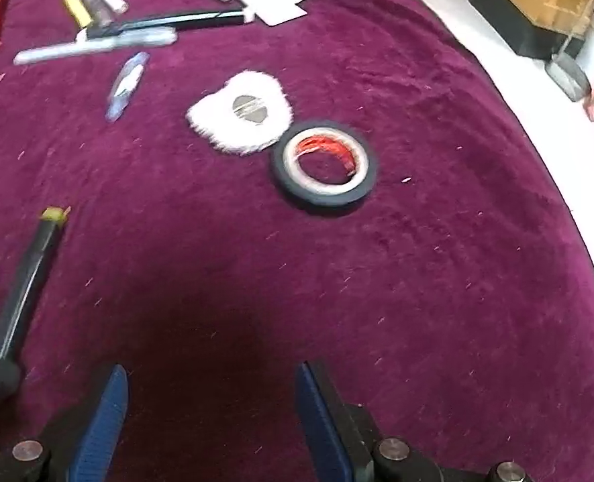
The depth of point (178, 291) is 20.5 centimeters.
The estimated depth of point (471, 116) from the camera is 29.1 centimeters.
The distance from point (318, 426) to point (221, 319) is 11.6 centimeters.
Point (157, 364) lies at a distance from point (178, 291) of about 3.9 centimeters.
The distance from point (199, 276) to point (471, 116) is 23.4 centimeters.
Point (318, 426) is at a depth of 9.5 centimeters.
